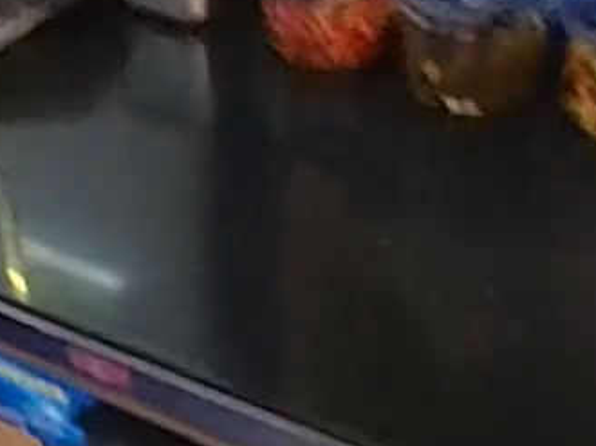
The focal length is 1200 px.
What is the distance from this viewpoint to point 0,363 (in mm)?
940

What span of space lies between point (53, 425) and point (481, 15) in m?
0.471

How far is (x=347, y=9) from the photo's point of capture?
1.022 m

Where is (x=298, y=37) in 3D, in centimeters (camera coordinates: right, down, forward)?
(0.1, -15.9, 104.3)

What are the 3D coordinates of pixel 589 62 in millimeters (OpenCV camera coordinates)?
(234, -128, 969)

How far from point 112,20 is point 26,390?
35.8 centimetres

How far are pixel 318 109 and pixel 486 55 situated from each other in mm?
279

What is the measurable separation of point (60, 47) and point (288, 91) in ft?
0.735

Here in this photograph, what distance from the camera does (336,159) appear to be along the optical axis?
1.206 metres

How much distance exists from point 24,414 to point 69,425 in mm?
53

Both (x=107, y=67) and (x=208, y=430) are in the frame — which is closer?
(x=208, y=430)

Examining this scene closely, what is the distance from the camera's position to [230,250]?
129.1 cm

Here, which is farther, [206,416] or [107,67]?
[107,67]

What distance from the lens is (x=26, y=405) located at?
0.978 m

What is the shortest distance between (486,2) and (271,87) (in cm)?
30.7

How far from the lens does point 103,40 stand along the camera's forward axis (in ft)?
3.693

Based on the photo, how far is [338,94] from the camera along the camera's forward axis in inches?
46.26

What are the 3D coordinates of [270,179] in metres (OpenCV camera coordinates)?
(-0.029, -0.044, 1.245)

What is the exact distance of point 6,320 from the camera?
87.8cm

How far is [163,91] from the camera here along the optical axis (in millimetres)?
1154
